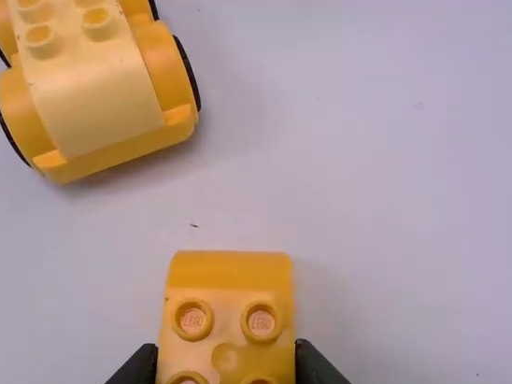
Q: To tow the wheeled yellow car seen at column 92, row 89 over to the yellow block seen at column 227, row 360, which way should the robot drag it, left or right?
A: Right.
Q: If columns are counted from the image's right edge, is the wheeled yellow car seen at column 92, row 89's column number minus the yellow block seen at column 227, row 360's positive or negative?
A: Positive.
